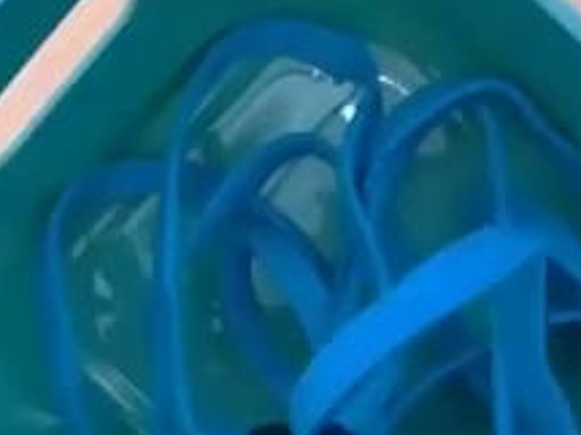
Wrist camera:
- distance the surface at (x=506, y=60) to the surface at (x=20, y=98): 83 mm
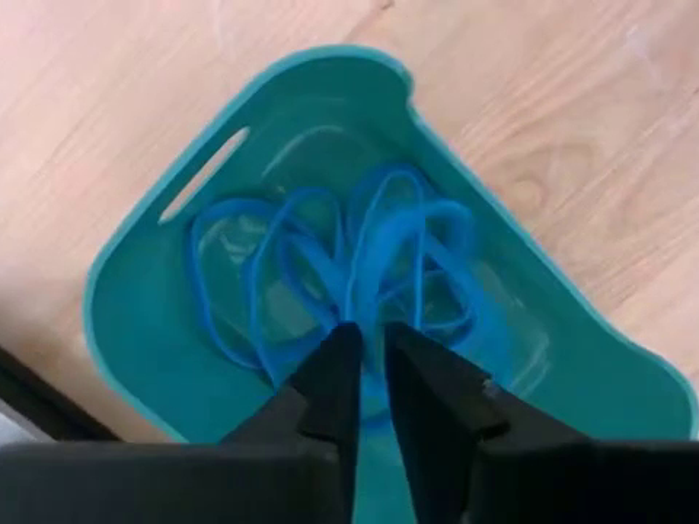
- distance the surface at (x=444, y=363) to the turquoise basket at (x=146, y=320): 89 mm
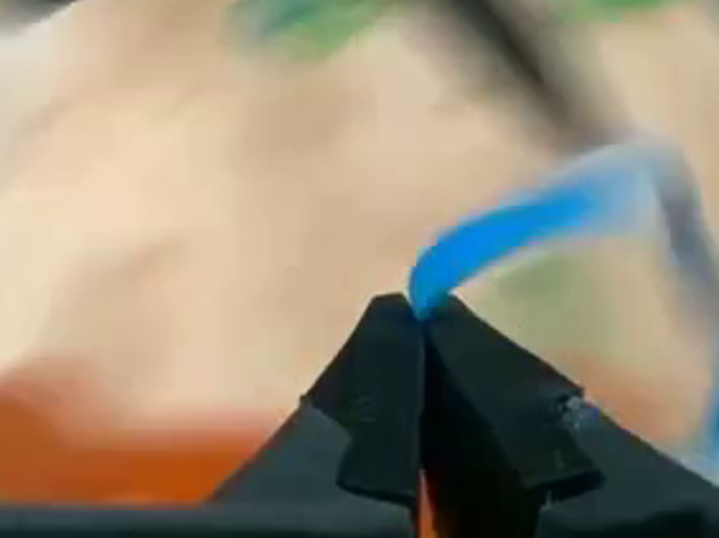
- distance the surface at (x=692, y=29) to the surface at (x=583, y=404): 327 mm
